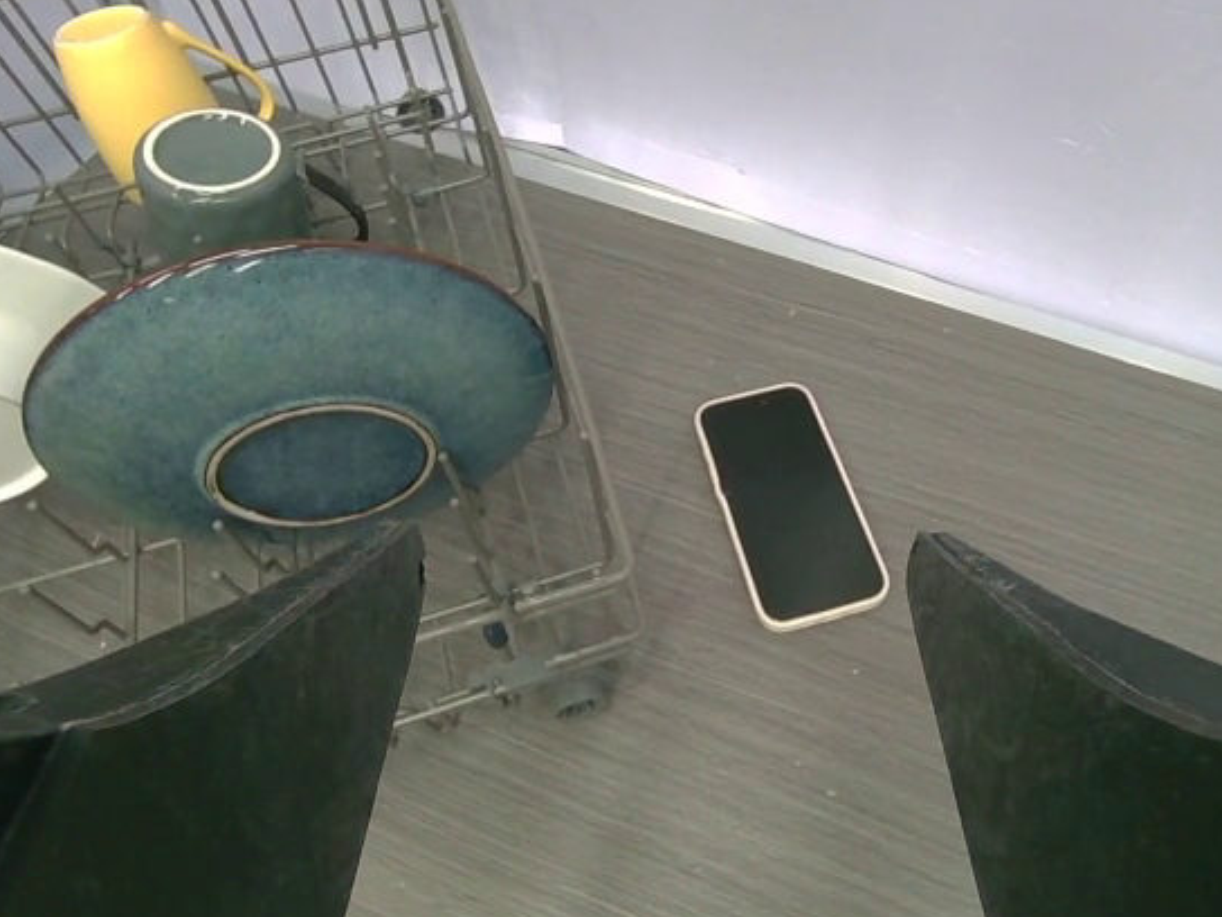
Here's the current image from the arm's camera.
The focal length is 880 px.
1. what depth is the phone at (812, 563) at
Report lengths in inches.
Approx. 19.4in.
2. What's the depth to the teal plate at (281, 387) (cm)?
Approx. 32.9cm.
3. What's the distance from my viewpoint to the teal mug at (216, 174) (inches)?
Approx. 18.9in.
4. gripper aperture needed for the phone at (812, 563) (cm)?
Approx. 7.7cm.
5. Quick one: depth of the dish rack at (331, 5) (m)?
Approx. 0.652m.
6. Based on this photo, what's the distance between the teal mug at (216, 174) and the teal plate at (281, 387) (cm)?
Approx. 22.4cm.
